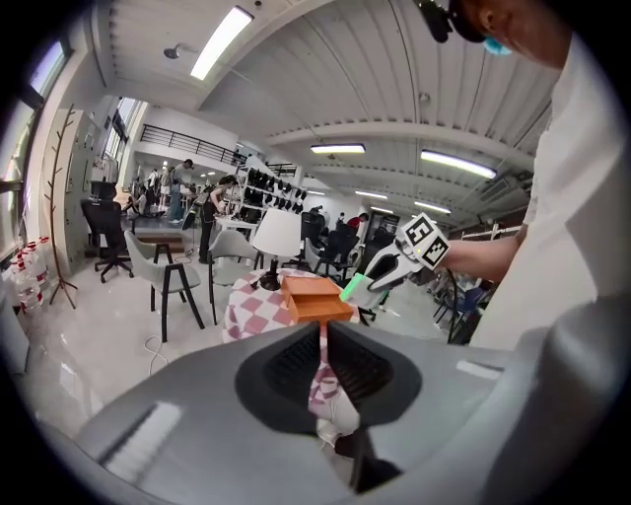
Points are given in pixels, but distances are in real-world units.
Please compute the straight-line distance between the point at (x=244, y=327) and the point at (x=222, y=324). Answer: Approximately 1.07m.
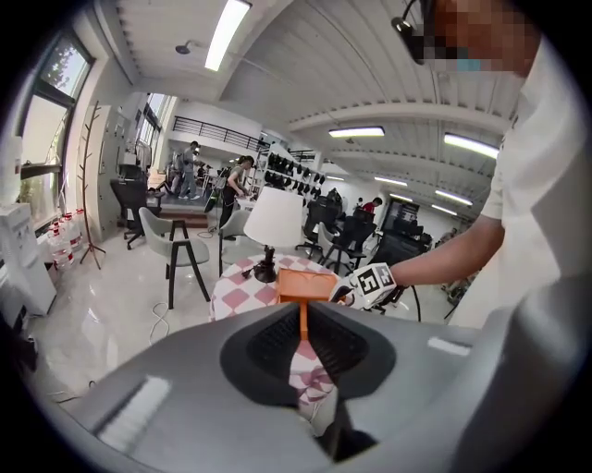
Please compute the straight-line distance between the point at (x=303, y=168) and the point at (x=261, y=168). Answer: Approximately 1.12m.
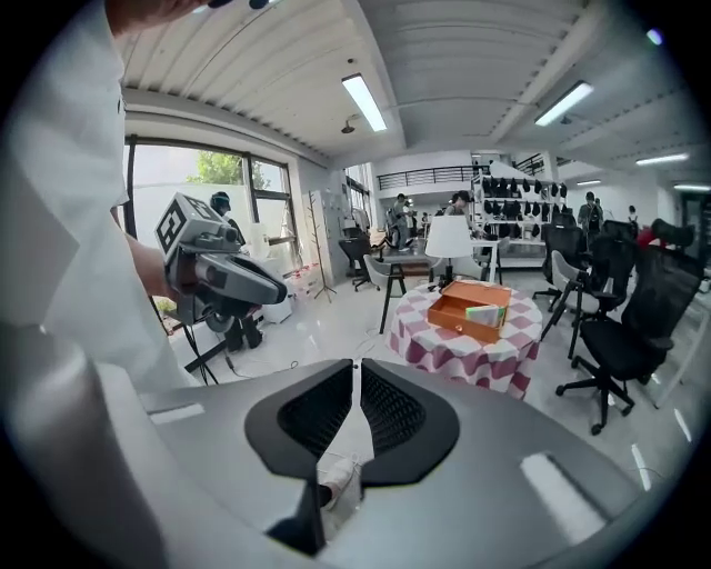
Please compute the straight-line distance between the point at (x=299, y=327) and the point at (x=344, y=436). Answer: Approximately 1.44m.
